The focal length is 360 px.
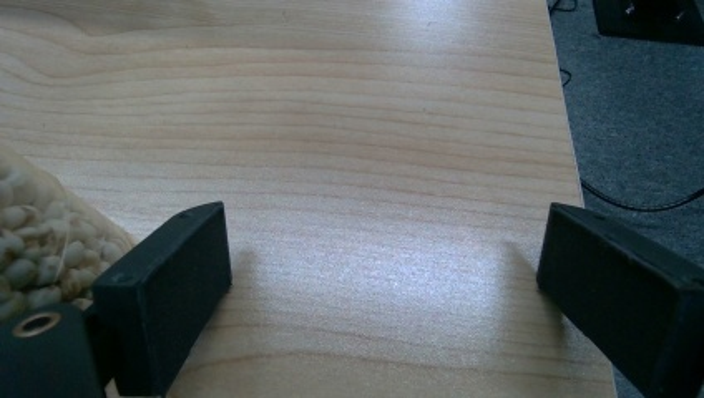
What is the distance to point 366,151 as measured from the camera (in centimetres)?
12.1

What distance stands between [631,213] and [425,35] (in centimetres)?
89.1

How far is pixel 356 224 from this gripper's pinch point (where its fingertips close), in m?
0.008

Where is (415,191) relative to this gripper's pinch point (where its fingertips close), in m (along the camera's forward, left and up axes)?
(0.001, -0.012, 0.009)

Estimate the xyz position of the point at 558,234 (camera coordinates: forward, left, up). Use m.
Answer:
(0.080, -0.046, -0.008)

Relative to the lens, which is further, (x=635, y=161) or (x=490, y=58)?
(x=635, y=161)

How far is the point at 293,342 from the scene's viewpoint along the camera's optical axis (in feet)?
0.304

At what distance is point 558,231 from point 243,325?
80 mm

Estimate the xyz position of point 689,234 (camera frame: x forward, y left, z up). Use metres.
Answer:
(0.776, -0.733, -0.078)

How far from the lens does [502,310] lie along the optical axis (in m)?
0.096

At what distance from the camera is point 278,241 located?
0.106 metres

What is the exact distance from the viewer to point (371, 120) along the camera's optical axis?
0.127 m

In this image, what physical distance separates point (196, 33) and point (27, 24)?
0.238ft

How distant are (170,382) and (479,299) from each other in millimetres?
75

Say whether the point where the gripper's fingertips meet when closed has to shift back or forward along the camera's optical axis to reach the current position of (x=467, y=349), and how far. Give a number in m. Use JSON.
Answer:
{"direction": "back", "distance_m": 0.020}

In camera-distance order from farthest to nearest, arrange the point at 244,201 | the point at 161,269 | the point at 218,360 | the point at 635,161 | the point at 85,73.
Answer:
the point at 635,161 > the point at 85,73 > the point at 244,201 > the point at 218,360 > the point at 161,269

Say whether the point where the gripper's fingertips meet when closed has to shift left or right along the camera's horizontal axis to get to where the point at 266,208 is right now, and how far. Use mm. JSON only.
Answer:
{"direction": "left", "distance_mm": 35}

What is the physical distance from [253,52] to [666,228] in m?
0.979

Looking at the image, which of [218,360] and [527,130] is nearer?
[218,360]

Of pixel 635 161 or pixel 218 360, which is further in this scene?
pixel 635 161

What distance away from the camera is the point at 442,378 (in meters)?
0.089

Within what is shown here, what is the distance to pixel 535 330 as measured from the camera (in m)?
0.094

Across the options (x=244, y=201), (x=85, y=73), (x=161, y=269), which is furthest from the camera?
(x=85, y=73)

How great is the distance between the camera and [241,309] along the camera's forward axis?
97 mm

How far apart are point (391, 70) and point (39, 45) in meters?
0.143

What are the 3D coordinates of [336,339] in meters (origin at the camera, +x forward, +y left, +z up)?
(0.093, 0.004, -0.036)

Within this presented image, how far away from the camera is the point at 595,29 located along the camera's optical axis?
108.8cm
